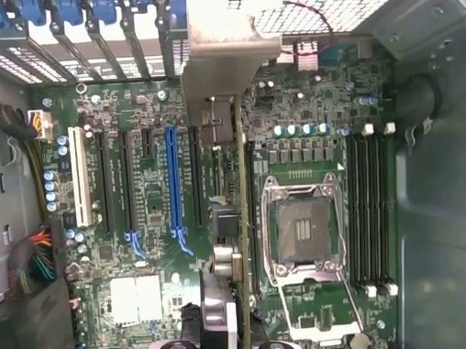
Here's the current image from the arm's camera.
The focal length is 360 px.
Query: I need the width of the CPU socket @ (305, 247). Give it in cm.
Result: 7.4 cm.
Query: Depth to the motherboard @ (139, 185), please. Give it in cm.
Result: 32.5 cm.
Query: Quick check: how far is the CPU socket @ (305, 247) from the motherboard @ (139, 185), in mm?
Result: 162 mm.
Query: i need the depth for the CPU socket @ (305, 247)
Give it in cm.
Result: 33.5 cm.
